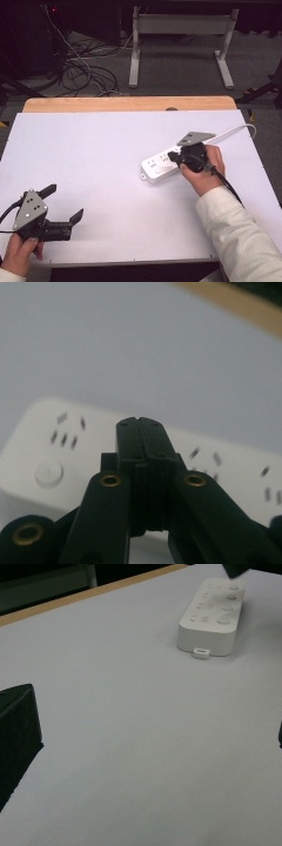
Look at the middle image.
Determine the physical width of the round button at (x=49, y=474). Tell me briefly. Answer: Just about 1.4 cm.
